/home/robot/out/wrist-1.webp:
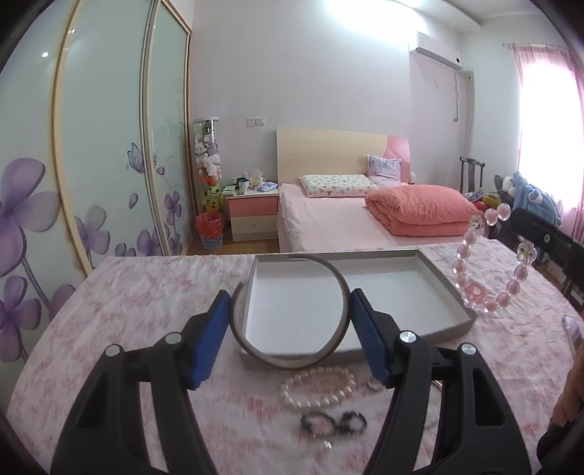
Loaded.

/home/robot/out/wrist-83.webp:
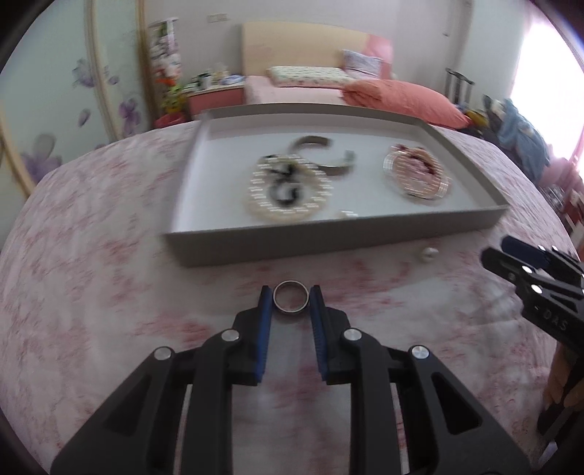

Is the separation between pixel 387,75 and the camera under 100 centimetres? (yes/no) no
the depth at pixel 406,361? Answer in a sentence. From where the picture was taken, pixel 406,361 is about 6.3 centimetres away.
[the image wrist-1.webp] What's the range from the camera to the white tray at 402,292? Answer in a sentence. The camera's distance to the white tray at 402,292 comes out to 34.1 centimetres.
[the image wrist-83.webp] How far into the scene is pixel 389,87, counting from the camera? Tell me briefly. The camera is separated from pixel 389,87 by 95.1 centimetres.
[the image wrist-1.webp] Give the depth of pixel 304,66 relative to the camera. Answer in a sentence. The estimated depth of pixel 304,66 from the camera is 175.9 centimetres.
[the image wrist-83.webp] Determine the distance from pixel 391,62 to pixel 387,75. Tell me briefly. Going straight from pixel 391,62 to pixel 387,75 covers 23.1 centimetres.
